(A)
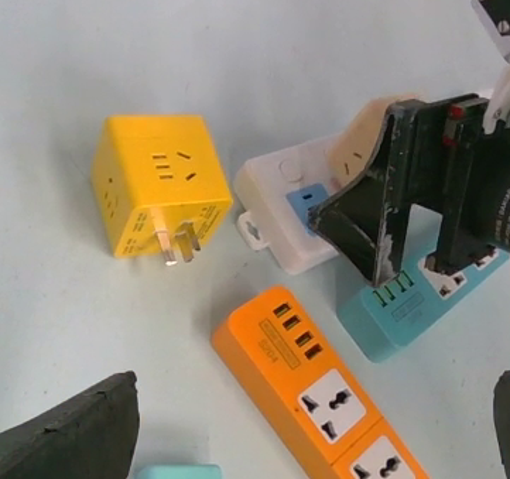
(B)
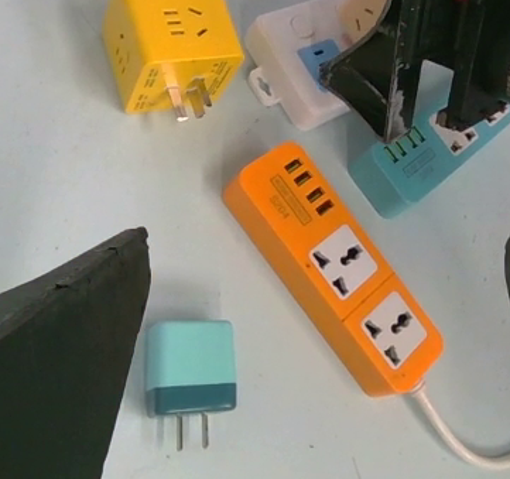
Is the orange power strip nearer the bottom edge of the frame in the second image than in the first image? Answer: no
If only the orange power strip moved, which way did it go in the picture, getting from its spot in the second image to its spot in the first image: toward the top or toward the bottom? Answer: toward the bottom
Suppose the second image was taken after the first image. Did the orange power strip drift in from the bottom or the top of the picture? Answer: the bottom
